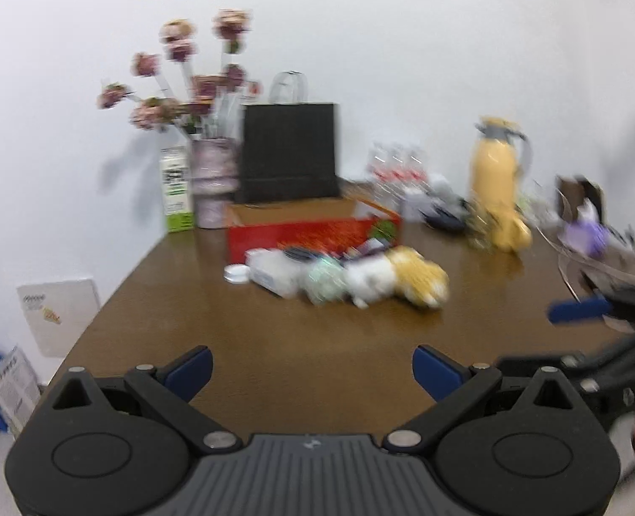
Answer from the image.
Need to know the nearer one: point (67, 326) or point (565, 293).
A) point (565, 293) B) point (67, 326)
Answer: A)
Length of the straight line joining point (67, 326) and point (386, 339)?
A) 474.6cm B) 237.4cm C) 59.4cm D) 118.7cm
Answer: D)
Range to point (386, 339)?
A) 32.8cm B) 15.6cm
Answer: A)
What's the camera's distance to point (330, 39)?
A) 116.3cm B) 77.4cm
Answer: B)
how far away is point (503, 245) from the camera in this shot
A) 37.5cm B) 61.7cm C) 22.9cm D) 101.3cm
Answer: B)
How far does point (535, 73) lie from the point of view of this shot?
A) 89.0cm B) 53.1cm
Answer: A)
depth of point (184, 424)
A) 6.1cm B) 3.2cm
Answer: A)
